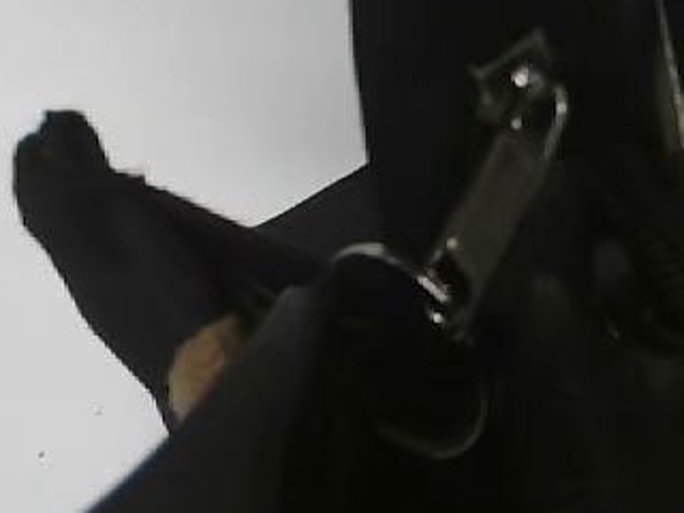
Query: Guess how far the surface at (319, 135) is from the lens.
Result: About 0.321 metres.
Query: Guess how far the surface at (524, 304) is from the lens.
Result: About 0.111 metres.
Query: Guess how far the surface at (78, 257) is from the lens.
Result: About 0.139 metres.
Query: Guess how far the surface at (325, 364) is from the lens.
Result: About 0.107 metres.
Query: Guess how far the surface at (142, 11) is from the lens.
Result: About 0.333 metres.
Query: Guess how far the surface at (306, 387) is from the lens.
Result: About 0.098 metres.
